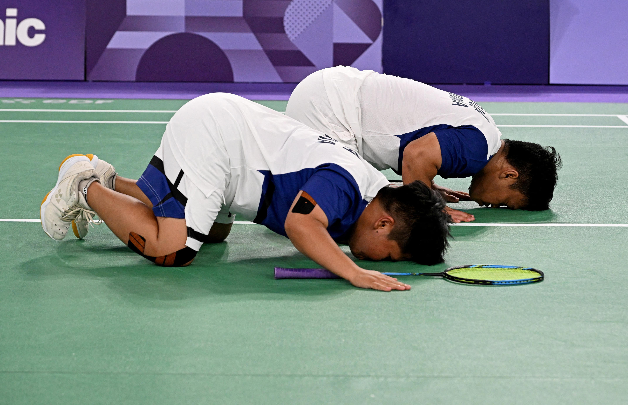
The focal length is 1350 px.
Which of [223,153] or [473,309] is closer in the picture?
[473,309]

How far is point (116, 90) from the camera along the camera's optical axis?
19.3 meters

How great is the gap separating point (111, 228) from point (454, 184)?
4253 millimetres

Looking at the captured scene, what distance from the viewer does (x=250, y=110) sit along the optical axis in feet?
23.4

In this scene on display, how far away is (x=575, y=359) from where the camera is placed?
4.87 m

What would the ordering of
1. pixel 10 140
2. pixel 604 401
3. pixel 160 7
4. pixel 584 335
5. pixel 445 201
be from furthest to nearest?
1. pixel 160 7
2. pixel 10 140
3. pixel 445 201
4. pixel 584 335
5. pixel 604 401

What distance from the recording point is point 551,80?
67.9ft

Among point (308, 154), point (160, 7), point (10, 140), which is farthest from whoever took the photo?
point (160, 7)

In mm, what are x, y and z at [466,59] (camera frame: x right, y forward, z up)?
(2327, 20562, 2174)

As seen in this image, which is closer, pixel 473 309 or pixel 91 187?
pixel 473 309

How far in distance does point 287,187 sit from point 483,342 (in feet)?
5.75

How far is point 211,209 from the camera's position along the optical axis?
22.2 ft

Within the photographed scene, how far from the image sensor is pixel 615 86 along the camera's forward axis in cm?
2066

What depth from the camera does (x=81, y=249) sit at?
7402 millimetres

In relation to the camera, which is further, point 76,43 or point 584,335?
point 76,43

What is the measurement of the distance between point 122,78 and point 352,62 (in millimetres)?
3458

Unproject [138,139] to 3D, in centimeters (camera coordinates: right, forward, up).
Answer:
(-172, 1327, 62)

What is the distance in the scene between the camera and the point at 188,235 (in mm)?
6672

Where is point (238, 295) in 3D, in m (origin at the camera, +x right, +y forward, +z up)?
(-0.34, 6.07, -0.42)

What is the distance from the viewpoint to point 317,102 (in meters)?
8.66

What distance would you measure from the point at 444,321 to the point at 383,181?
1275mm

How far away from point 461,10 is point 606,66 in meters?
2.37

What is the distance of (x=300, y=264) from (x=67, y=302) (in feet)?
5.08
